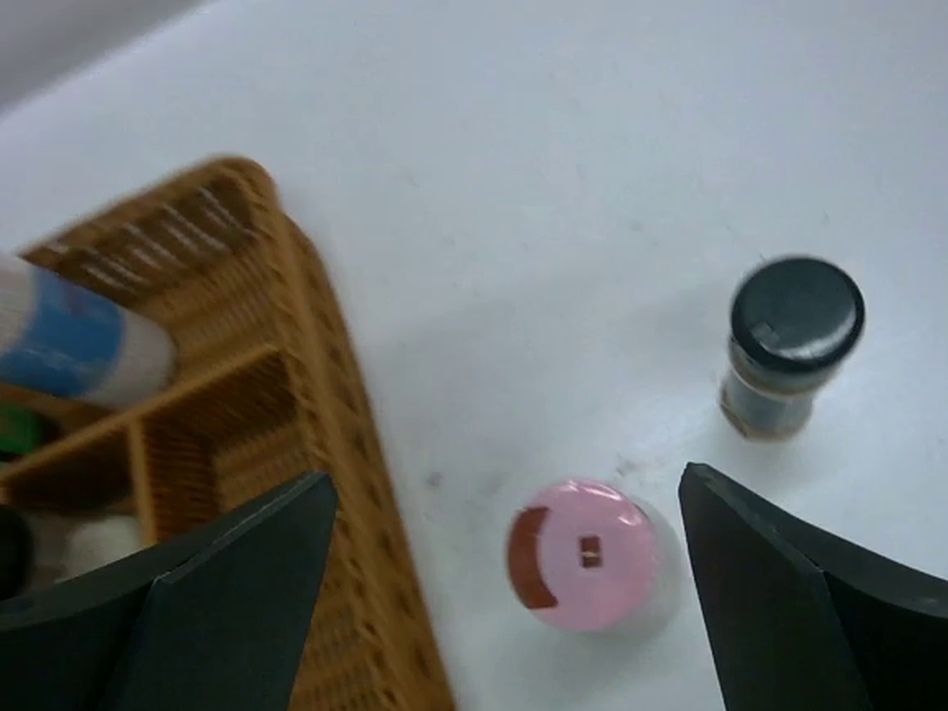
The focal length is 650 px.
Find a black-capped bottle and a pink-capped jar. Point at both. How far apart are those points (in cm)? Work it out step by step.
Black-capped bottle: pixel (793, 344), depth ≈ 20.1 cm
Pink-capped jar: pixel (585, 554), depth ≈ 19.8 cm
Offset across the image ≈ 9.2 cm
Depth offset = 20.1 - 19.8 = 0.3 cm
Distance = √(offset across the image² + depth offset²) = √(9.2² + 0.3²) = 9.2 cm
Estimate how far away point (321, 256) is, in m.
0.389
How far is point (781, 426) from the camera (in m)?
0.276
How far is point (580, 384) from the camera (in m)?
0.327
